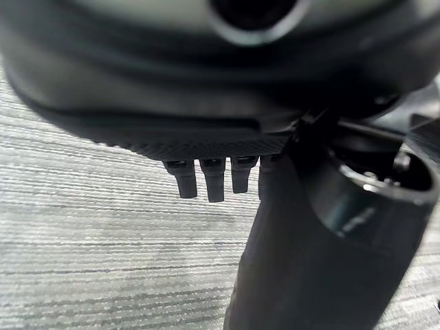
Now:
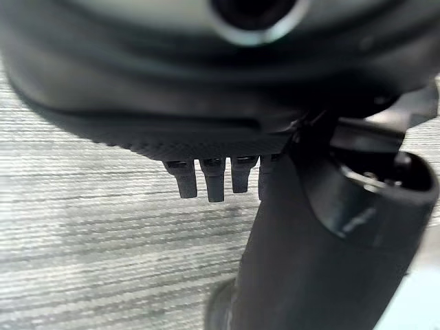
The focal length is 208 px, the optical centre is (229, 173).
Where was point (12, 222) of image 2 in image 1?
out of view
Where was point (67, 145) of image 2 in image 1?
[49, 211]
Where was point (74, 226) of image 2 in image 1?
[40, 308]
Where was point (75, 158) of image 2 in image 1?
[54, 226]
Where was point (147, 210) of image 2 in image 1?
[122, 291]
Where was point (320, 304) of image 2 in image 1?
on the gripper
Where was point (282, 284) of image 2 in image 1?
on the gripper
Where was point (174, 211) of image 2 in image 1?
[151, 293]
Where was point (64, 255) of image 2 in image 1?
out of view
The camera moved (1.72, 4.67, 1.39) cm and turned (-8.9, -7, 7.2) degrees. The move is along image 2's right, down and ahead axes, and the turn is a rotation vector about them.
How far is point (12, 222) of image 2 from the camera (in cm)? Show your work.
Same point in image 1: out of view, so can't triangulate
Depth ≈ 15.7 cm
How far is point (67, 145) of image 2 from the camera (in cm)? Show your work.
Same point in image 1: (49, 211)
Lens distortion: small
Without the rotation = (49, 211) rotated by (8.9, 7, -7.2) degrees = (96, 195)
Shift in y = 195 - 145 = 50 px
Pixels from centre = 195 - 173 = 22 px
Depth = (focal length * move down - pixels from centre * move ahead) / shift = (208 * 4.67 - 22 * 1.39) / 50 = (971.36 - 30.58) / 50 = 940.78 / 50 = 18.8 cm
